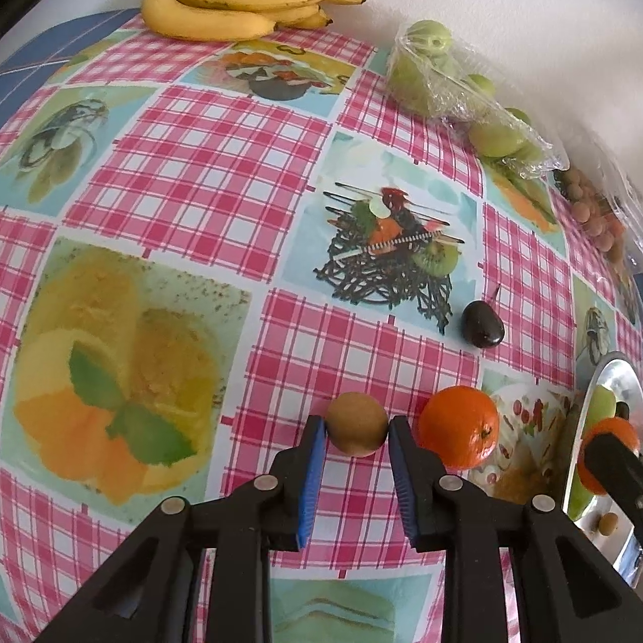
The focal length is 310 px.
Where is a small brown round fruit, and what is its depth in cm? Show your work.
Position in the image: (356, 420)
Opposite edges: (356, 392), (356, 456)
Apparent span = 456 - 392 = 64 px
Actual span ≈ 2.7 cm
Distance from the camera = focal length · actual span / apparent span = 310 · 2.7 / 64 = 13.1 cm
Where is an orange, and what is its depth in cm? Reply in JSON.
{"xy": [457, 425], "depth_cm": 12.5}
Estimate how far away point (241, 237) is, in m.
0.136
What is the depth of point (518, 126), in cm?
18.0
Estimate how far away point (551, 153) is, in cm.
19.6
